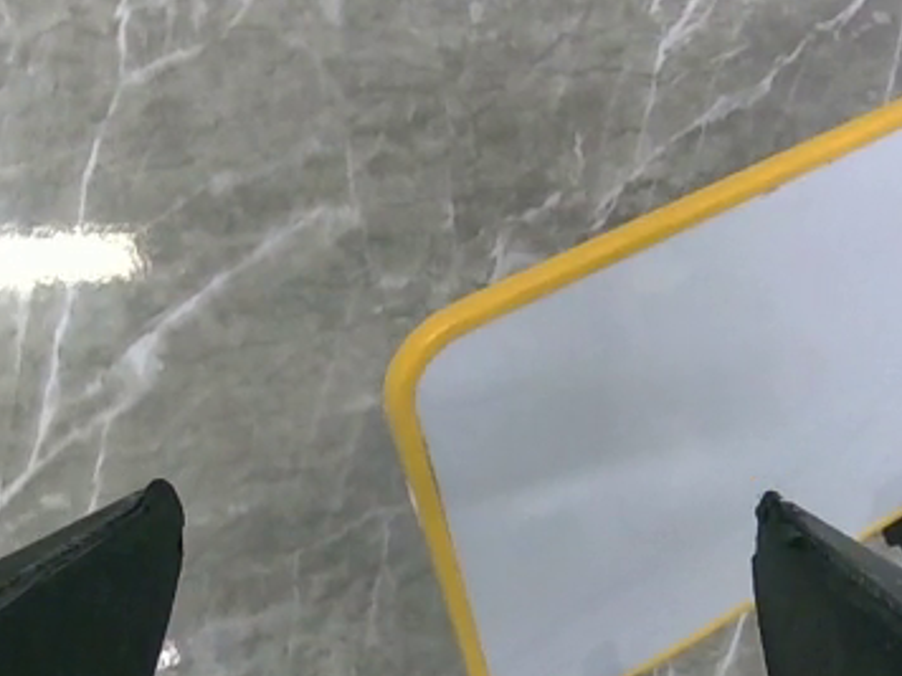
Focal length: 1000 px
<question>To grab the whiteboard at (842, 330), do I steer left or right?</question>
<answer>right</answer>
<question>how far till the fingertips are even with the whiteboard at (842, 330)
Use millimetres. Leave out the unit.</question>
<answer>119</answer>
